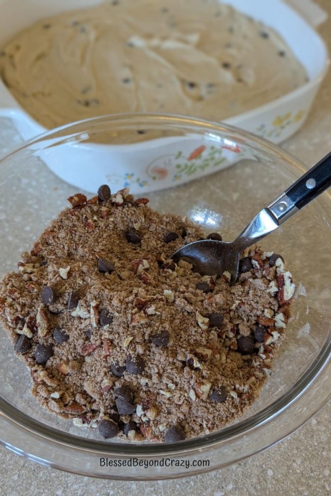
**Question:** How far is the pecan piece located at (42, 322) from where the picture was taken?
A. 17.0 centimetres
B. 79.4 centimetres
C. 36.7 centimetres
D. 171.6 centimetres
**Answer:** C

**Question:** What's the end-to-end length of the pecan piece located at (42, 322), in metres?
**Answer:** 0.016 metres.

